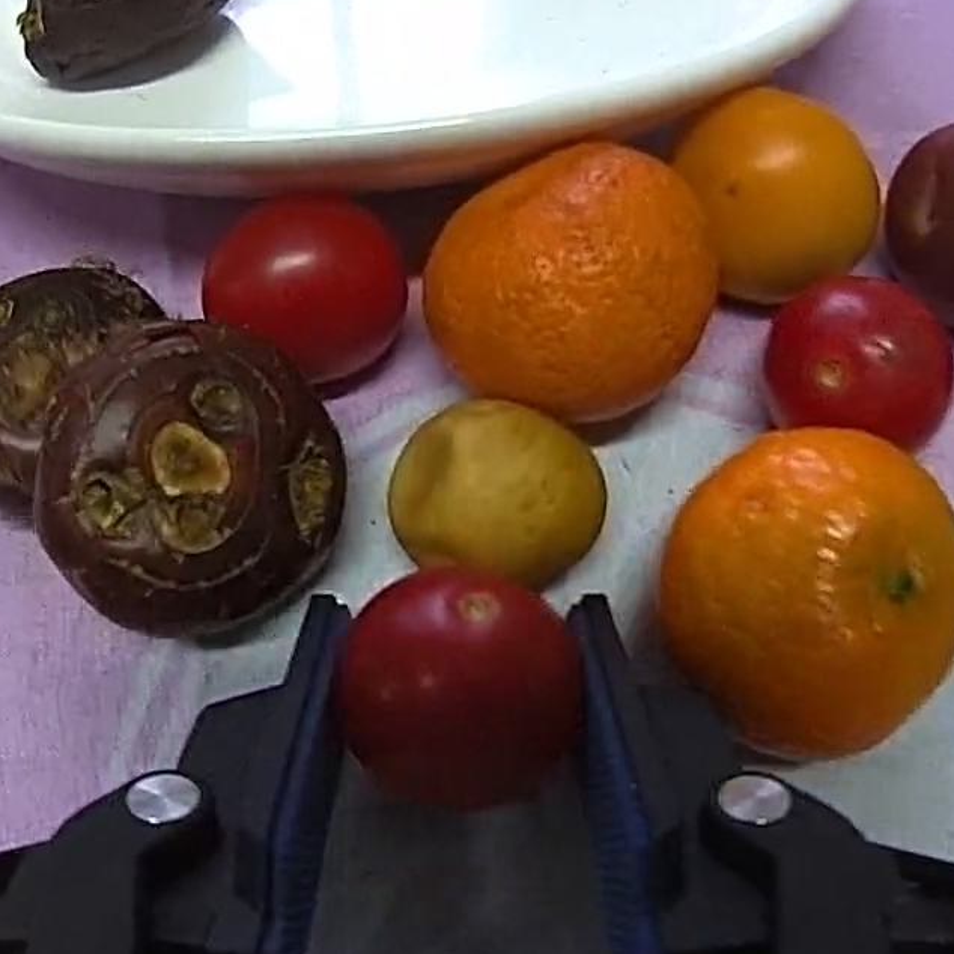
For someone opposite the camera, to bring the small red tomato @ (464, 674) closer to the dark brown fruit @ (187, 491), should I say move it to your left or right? Right
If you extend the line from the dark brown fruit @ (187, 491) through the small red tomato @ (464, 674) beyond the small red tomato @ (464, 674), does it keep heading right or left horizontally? Right
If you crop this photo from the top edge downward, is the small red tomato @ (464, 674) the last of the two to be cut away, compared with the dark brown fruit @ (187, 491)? Yes
